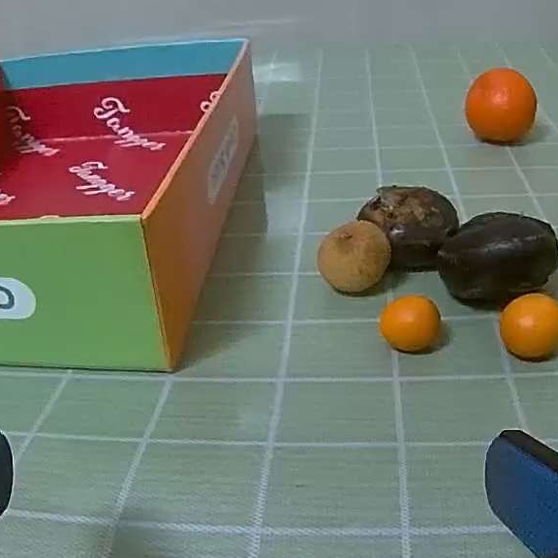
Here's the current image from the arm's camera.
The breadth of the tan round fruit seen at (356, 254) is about 2.7 centimetres.
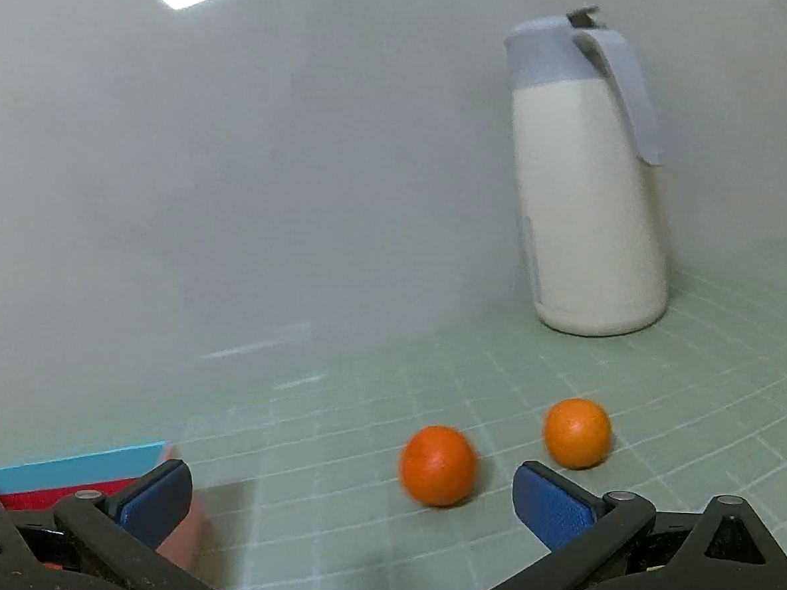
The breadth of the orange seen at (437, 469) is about 3.9 centimetres.
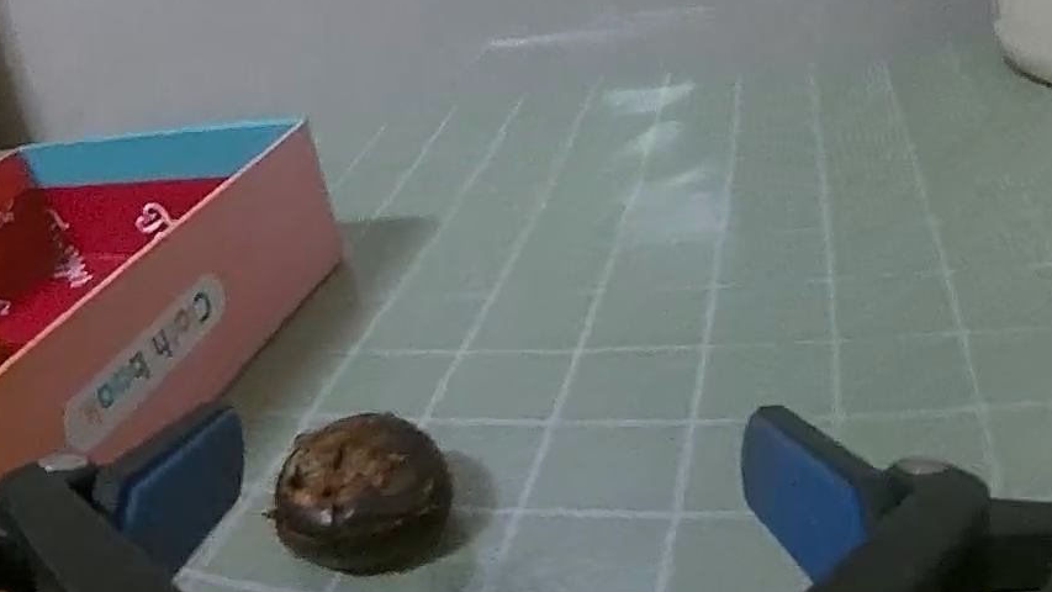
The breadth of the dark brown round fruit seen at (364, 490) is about 3.8 centimetres.
